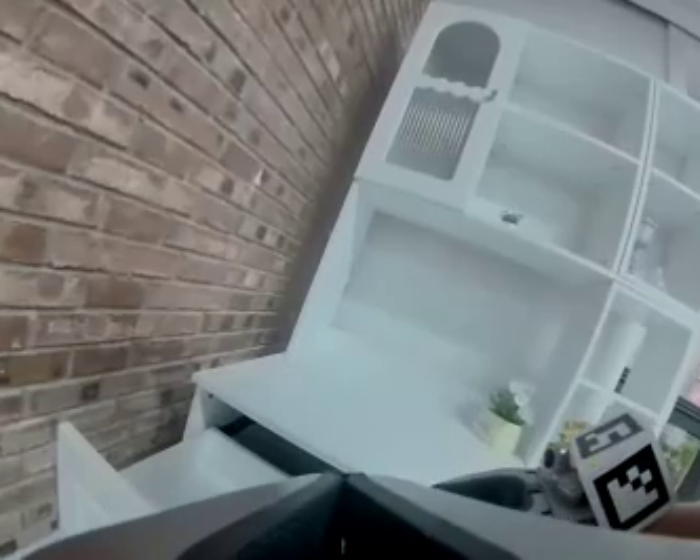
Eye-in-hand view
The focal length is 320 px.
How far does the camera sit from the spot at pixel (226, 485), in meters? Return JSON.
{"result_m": 0.502}
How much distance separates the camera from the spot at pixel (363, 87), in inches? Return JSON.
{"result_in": 38.0}
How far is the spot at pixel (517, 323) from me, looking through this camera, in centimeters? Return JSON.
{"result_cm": 94.5}
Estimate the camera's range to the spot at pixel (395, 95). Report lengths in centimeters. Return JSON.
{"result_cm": 82.9}
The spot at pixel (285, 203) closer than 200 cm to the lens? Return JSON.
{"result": true}
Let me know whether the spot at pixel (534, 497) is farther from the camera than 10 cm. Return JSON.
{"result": true}
